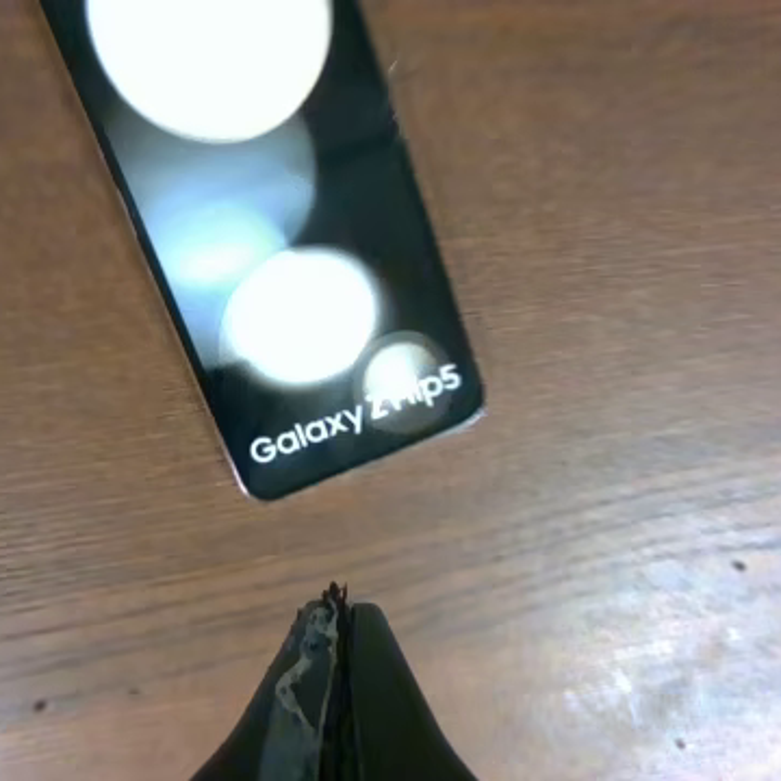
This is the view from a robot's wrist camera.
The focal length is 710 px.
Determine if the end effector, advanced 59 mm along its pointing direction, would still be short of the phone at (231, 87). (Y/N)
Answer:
Y
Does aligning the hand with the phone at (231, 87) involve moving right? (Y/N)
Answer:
N
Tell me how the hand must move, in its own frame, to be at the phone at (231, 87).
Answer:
left 31 mm, then up 63 mm, then forward 124 mm
